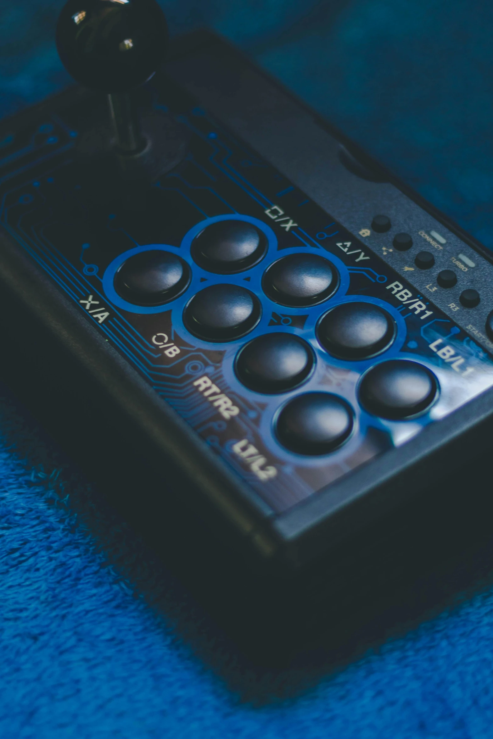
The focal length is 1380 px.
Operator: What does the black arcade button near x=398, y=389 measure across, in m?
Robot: About 0.02 m.
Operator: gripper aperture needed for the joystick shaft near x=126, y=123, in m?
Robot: 0.01 m, roughly.
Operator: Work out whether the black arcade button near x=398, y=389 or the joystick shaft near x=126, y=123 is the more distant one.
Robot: The joystick shaft, by depth.
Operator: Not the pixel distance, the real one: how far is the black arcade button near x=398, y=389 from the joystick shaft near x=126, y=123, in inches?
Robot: Around 6 in, point to point.
